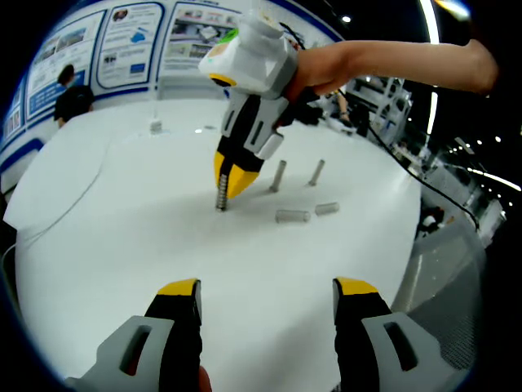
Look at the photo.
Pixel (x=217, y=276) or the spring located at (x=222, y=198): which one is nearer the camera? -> pixel (x=217, y=276)
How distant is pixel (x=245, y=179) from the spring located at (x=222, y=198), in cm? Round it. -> 5
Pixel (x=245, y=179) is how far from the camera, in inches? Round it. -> 7
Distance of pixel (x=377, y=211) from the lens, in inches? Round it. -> 14
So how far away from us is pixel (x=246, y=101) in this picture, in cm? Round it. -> 17
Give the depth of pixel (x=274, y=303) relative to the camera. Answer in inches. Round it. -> 6
